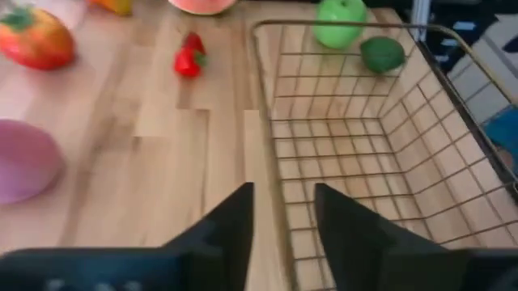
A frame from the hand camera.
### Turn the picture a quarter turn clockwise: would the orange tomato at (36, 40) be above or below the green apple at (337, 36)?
Above.

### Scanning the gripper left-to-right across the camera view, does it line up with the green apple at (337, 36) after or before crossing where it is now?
After.

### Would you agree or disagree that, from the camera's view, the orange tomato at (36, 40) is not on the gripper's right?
Agree.

